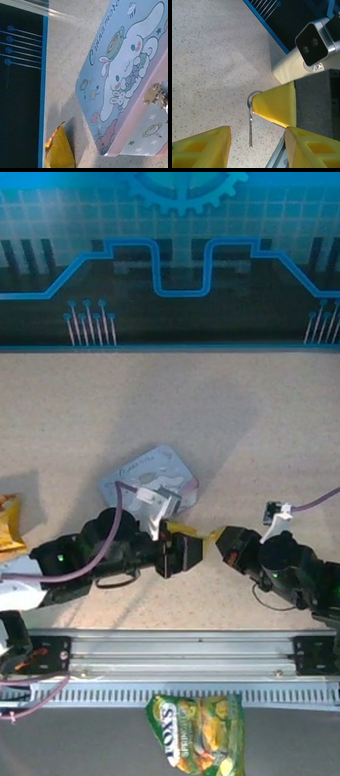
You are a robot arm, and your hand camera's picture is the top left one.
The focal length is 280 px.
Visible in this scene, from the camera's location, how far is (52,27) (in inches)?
31.41

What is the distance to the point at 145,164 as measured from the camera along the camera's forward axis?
0.32 meters

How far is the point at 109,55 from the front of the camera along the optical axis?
0.966 feet

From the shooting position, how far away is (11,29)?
87.9 centimetres

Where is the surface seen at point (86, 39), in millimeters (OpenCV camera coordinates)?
(7, -85, 559)

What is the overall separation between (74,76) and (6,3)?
431mm

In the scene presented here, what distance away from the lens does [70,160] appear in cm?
50.8

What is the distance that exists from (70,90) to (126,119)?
356 millimetres

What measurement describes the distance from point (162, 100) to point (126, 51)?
0.06 meters

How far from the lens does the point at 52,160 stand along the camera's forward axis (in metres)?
0.50

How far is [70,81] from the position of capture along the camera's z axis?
60.3 cm

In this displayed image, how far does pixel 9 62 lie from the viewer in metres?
0.84

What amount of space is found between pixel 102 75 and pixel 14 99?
553mm

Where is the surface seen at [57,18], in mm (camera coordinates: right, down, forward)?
(-67, -170, 766)

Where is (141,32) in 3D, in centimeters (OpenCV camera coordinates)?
(5.2, -4.6, 24.9)

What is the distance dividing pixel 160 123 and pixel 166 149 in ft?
0.16

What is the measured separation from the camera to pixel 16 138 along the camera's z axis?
772 mm

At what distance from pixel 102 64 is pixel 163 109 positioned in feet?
0.30
